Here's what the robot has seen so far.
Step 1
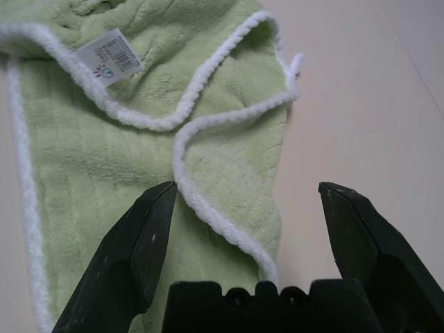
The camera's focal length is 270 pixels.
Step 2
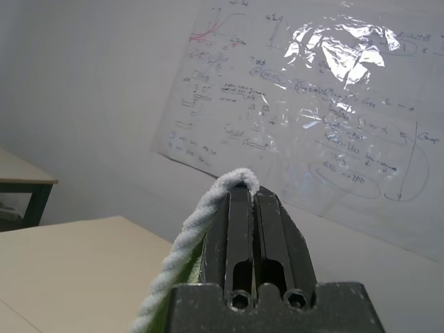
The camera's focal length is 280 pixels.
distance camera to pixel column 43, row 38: 1711 millimetres.
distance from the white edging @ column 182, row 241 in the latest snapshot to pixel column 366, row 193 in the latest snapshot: 1156 millimetres.
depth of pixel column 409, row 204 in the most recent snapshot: 1068 millimetres.
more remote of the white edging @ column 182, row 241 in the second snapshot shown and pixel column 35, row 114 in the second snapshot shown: Pixel column 35, row 114 in the second snapshot shown.
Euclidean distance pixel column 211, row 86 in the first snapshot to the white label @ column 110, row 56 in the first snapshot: 80 millimetres.
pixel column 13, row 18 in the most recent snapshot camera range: 1795 millimetres.
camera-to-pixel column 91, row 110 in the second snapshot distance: 1569 millimetres.
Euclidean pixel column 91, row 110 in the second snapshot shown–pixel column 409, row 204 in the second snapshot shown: 1610 millimetres.
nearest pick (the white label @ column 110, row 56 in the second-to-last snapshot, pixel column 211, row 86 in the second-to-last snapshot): The white label @ column 110, row 56 in the second-to-last snapshot.
